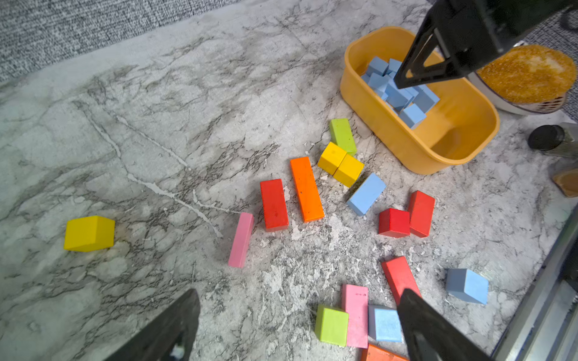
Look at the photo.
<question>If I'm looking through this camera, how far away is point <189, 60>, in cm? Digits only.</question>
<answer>34.8</answer>
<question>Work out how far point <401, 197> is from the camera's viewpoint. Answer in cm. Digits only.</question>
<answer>30.8</answer>
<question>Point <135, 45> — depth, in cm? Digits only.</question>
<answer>34.4</answer>
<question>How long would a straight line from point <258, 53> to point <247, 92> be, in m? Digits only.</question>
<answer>0.088</answer>
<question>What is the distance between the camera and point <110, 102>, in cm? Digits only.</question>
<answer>30.3</answer>
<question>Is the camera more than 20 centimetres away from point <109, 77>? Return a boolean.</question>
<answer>True</answer>
